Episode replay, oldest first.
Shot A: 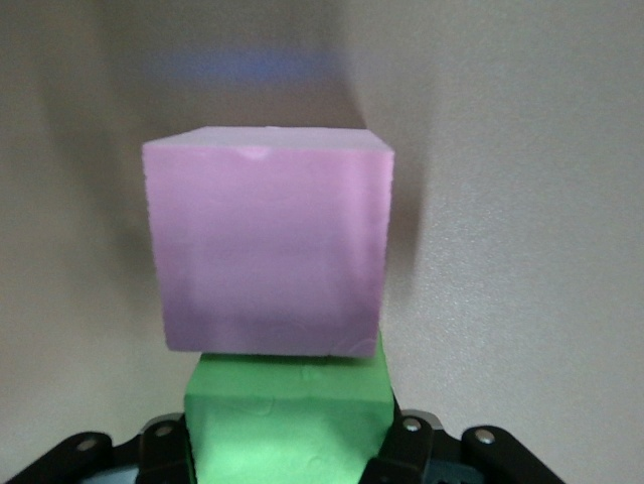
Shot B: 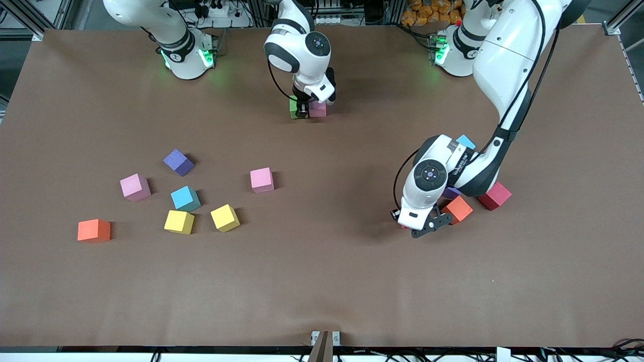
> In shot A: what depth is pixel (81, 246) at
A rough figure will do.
177mm.
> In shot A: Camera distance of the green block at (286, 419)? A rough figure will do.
103mm.
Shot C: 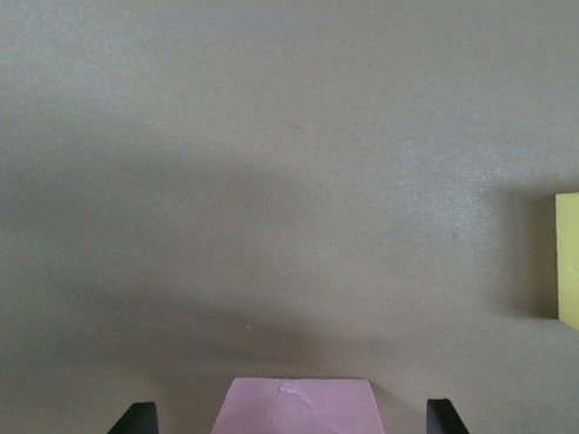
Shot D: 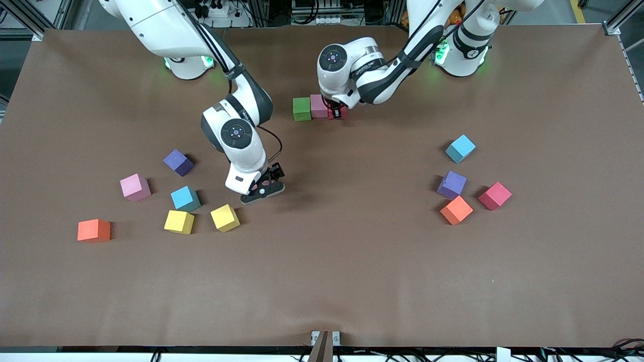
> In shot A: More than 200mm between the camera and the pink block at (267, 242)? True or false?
False.
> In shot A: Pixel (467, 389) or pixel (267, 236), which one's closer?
Pixel (267, 236).
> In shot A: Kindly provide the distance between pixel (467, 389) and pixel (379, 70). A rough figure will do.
147mm.
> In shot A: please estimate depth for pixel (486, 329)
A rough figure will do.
173mm.
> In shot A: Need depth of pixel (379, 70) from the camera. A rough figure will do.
142mm.
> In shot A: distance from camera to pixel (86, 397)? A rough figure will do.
207mm.
